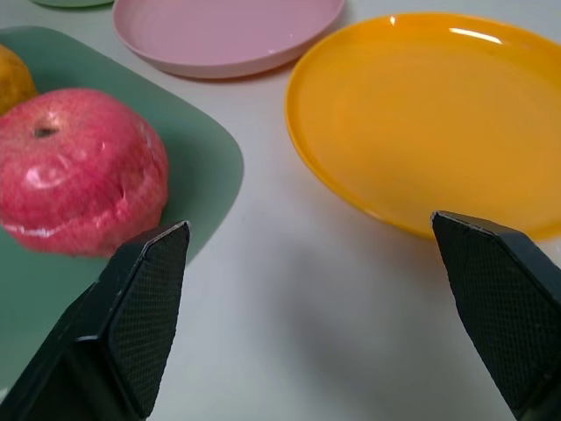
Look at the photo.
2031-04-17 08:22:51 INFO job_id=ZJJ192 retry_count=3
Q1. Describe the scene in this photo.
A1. A dark two-fingered gripper reaches over a white surface. On the left, a round red fruit and part of a yellow-orange object rest on a flat green piece, while a pink plate and a yellow-orange plate lie toward the back and right. A bit of another green item shows at the top left edge.

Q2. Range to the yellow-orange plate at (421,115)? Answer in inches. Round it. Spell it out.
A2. Nine inches

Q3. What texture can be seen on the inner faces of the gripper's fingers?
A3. The inner faces have a fine, mesh-like textured pattern.

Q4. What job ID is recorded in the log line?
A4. The job ID recorded is ZJJ192.

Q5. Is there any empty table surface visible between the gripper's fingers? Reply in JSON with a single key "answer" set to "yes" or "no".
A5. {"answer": "yes"}

